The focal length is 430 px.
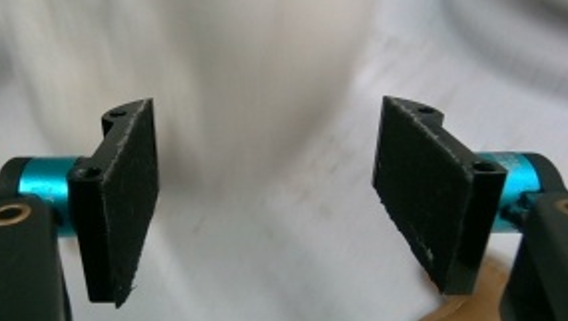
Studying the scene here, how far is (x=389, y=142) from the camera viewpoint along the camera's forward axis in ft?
0.369

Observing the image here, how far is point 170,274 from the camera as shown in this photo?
0.550 ft

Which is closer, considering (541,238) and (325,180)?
(541,238)

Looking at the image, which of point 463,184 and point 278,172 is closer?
point 463,184

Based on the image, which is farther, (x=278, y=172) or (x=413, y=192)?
(x=278, y=172)

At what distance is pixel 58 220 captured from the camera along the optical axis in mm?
75

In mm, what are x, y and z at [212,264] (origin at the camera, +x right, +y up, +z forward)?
(-28, -41, 168)

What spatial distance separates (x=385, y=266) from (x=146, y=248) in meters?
0.094

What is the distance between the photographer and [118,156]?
81 millimetres

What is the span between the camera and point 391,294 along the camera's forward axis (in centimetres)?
15.4

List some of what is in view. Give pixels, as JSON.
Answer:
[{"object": "blurred plush", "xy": [210, 36]}]

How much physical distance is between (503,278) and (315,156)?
8.3 centimetres

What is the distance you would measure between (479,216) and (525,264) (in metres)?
0.010

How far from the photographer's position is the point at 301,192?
0.184m

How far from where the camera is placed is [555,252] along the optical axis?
6.8 centimetres

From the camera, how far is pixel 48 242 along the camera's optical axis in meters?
0.061

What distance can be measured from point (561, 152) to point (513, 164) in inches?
4.35

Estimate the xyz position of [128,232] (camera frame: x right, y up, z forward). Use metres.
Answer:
(-0.032, -0.015, 0.086)
